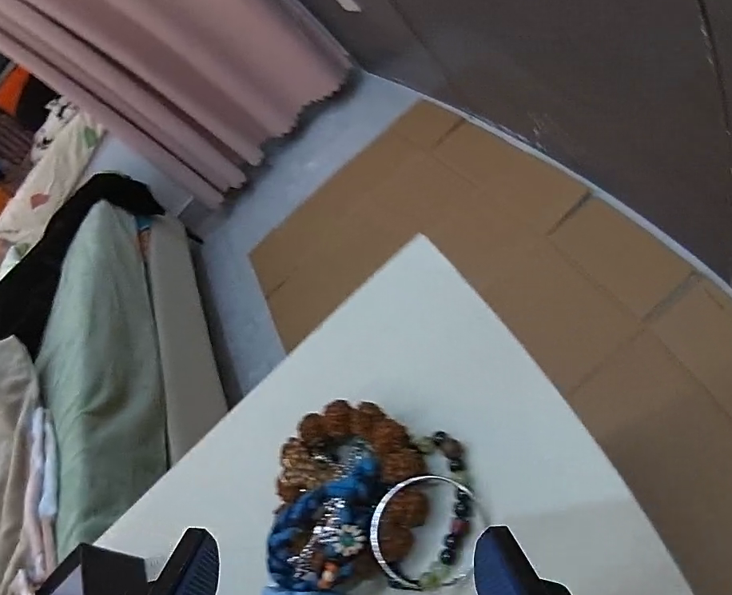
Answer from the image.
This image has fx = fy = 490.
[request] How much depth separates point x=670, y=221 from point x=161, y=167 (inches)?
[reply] Around 32.3 inches, I think.
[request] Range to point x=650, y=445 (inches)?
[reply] Close to 21.4 inches.
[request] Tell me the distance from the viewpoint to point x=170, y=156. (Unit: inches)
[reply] It's about 58.0 inches away.
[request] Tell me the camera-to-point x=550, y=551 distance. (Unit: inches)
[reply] About 6.7 inches.
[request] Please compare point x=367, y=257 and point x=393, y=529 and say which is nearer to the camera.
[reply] Point x=393, y=529 is nearer the lens.
